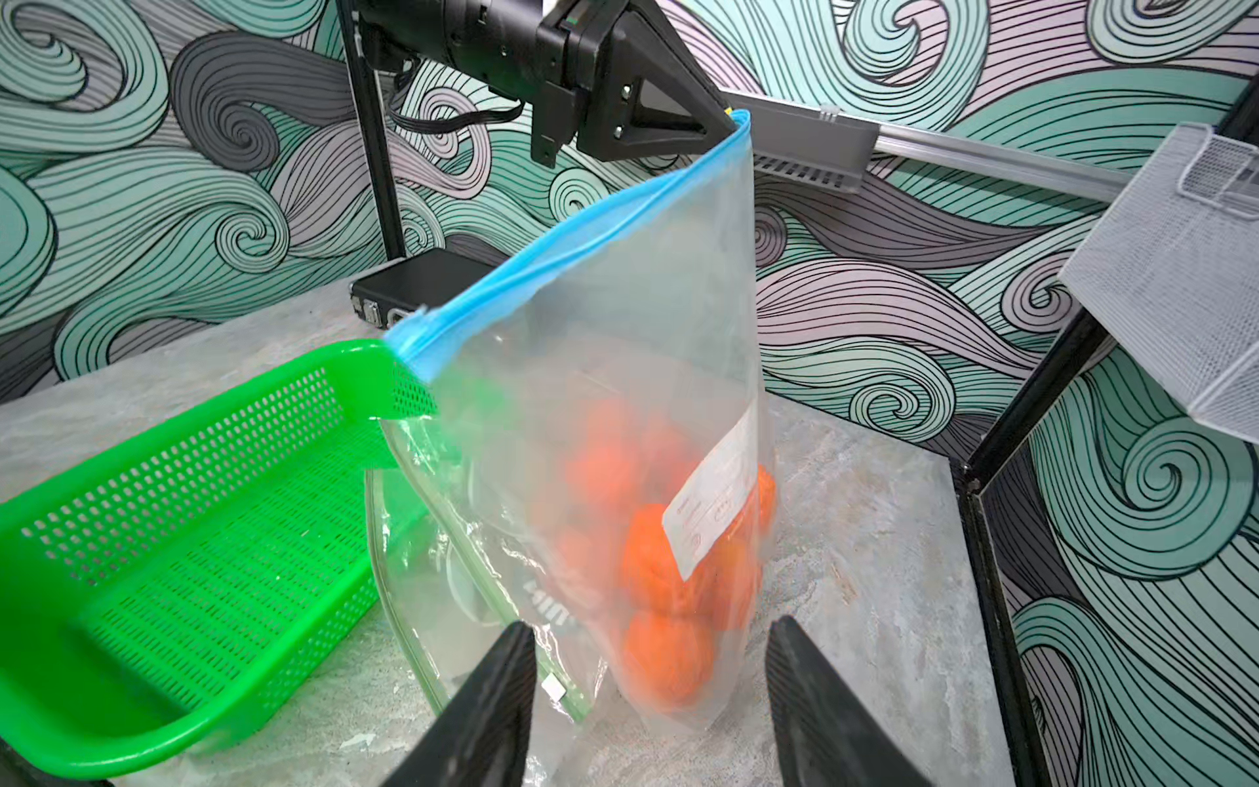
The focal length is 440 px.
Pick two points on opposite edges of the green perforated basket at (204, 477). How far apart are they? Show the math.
True size ~ 25.9 cm
Edge pixels: (148, 431), (281, 703)
Size in pixels = sqrt((281 - 148)**2 + (703 - 431)**2) = 303 px
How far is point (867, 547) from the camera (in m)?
0.555
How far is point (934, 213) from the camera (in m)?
0.595
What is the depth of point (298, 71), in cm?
70.9
